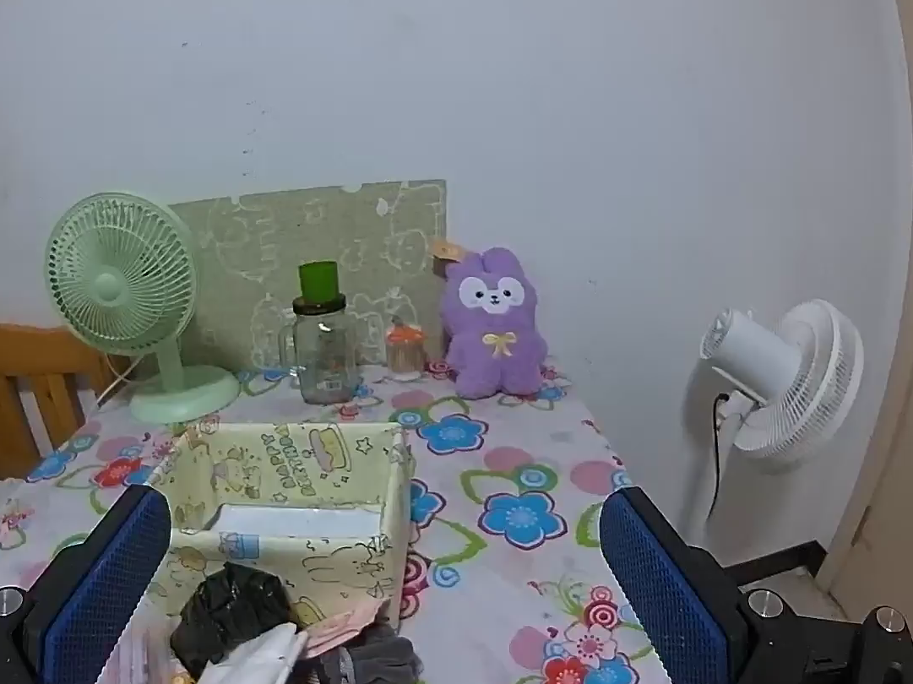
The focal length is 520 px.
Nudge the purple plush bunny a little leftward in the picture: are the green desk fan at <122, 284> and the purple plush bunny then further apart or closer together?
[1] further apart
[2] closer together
[2] closer together
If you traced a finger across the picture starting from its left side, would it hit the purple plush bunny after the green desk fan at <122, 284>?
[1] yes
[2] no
[1] yes
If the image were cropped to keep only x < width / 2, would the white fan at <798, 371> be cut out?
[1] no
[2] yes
[2] yes
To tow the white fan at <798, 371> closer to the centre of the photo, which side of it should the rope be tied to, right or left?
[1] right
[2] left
[2] left
